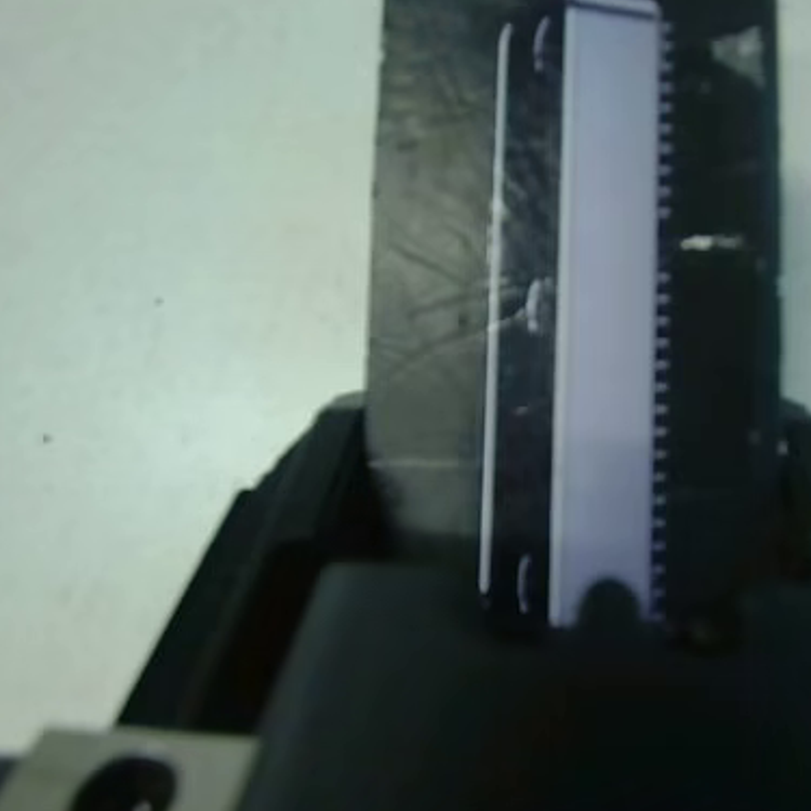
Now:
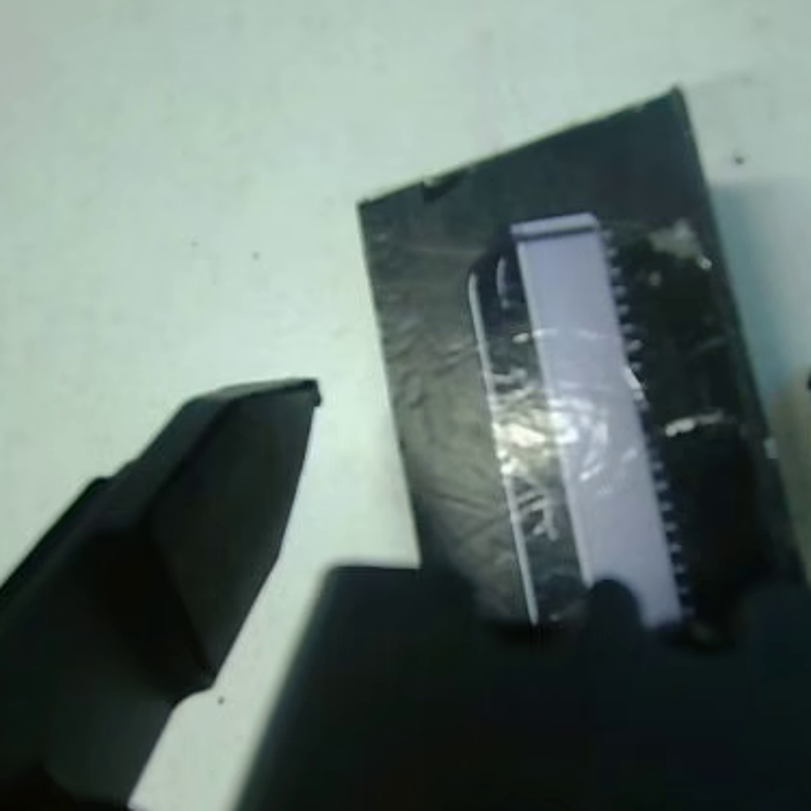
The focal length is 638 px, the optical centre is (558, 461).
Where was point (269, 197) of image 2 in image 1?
[306, 62]
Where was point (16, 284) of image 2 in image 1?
[35, 67]
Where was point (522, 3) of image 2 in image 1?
out of view
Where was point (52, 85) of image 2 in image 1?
out of view
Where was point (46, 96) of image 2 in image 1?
out of view
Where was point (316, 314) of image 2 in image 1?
[316, 160]
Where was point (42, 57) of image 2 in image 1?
out of view
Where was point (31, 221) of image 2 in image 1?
[74, 23]
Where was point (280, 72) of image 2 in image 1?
out of view
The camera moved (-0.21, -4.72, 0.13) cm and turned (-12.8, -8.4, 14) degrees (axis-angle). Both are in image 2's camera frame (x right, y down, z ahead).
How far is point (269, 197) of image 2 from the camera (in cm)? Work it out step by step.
Match in image 1: (306, 62)
Lens distortion: small
With the camera's turn undone = (306, 62) rotated by (12.8, 8.4, -14) degrees = (261, -60)
Shift in y = -60 - 197 = -257 px
Pixels from centre = -60 - 461 = -521 px
Depth = (focal length · move down - pixels from centre · move ahead) / shift = (638 · (-4.72) - (-521) · 0.13) / (-257) = (-3011.36 - (-67.73)) / (-257) = -2943.63 / (-257) = 11.5 cm
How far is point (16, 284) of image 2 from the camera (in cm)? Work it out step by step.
Match in image 1: (35, 67)
Lens distortion: too large to triangulate
Estimated depth ≈ 12.2 cm
